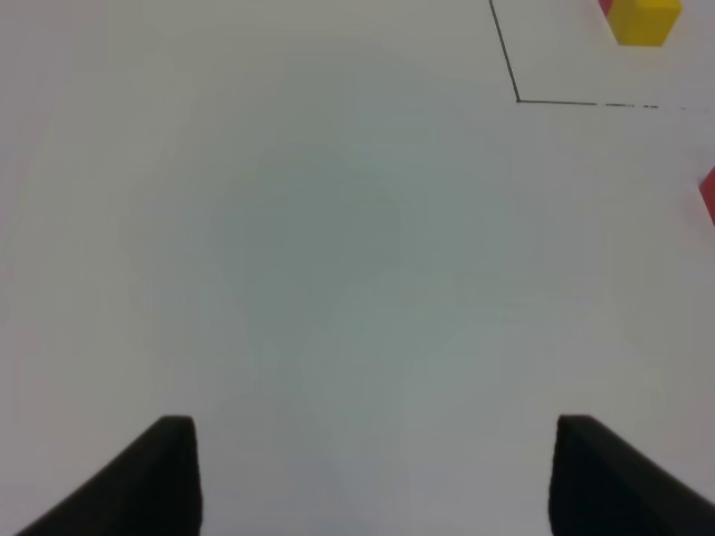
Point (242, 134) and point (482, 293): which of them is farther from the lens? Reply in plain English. Comparing point (242, 134) with point (482, 293), the object at greater depth is point (242, 134).
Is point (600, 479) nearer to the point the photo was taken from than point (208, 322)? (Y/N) Y
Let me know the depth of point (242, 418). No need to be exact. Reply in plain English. The camera depth at point (242, 418) is 318 millimetres.
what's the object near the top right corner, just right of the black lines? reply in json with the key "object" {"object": "yellow block"}
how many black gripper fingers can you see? there are two black gripper fingers.
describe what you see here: a mostly empty pale surface with thin black lines near the top right, a yellow block and bits of red at the right side, and two black gripper fingers at the bottom.
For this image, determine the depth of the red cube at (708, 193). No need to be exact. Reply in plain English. The red cube at (708, 193) has a depth from the camera of 426 millimetres.
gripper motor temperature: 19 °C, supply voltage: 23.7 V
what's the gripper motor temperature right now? the gripper motor is at 19 °C.
